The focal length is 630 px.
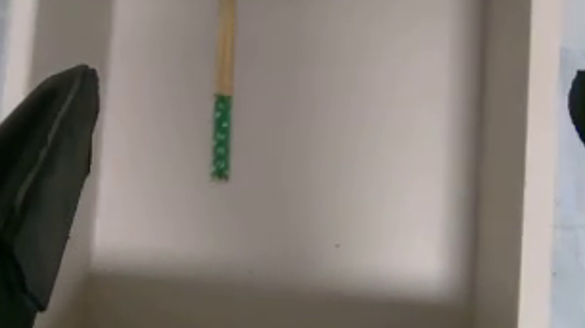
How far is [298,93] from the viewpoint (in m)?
0.530

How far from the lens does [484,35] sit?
0.498m

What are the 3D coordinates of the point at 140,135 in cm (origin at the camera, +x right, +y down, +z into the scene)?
(-13.1, -2.6, 53.7)

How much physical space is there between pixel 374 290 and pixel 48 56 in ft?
1.016

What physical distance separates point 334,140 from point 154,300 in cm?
20.2

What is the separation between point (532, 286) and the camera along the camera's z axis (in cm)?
39.5

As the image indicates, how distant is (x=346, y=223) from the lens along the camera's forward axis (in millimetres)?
525

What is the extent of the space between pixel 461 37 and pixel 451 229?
15.8 cm

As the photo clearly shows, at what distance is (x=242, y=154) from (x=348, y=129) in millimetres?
92

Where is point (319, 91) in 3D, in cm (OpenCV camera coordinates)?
(2.2, -6.3, 52.8)

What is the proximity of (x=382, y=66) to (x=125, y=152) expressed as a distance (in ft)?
0.759

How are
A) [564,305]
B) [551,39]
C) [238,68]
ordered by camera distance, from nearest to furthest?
1. [551,39]
2. [238,68]
3. [564,305]

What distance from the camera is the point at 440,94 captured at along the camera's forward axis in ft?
1.701

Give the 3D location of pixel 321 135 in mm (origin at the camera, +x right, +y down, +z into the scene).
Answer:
(23, -25, 528)

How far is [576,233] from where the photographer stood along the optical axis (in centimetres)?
84.7

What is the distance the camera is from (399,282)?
0.521 meters

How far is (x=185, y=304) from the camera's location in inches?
21.06

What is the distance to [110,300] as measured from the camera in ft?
1.777

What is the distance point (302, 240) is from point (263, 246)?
32mm

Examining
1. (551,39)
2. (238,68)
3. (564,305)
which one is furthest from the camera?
(564,305)

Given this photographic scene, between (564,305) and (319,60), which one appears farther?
(564,305)

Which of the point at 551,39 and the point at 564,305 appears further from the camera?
the point at 564,305

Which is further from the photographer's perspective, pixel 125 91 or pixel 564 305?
pixel 564 305
